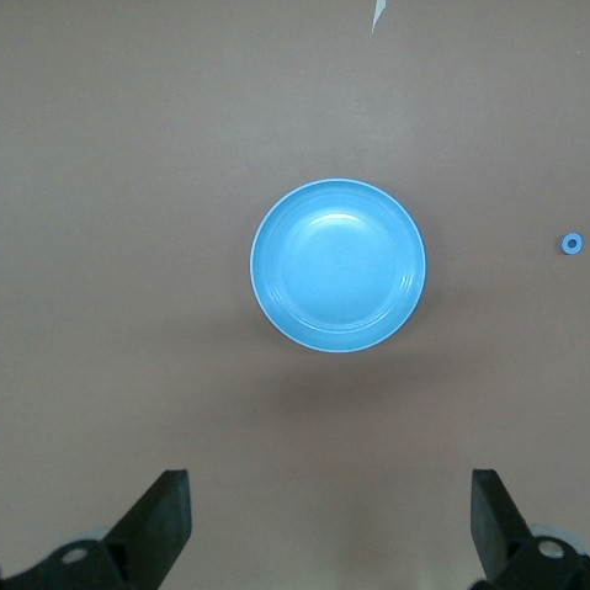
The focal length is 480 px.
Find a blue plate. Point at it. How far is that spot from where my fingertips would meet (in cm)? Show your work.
Where the fingertips would meet: pixel (332, 480), depth ≈ 16.4 cm
Blue plate: pixel (338, 250), depth ≈ 55.5 cm
Ahead = object depth − fingertip depth = 55.5 − 16.4 = 39.1 cm
Right of the fingertips ≈ -1.8 cm
Down from the fingertips ≈ -11.9 cm
Straight-line distance = √(ahead² + right² + down²) = √(39.1² + (-1.8)² + (-11.9)²) = 40.9 cm
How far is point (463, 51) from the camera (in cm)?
52.6
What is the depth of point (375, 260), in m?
0.56
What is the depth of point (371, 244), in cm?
55.5
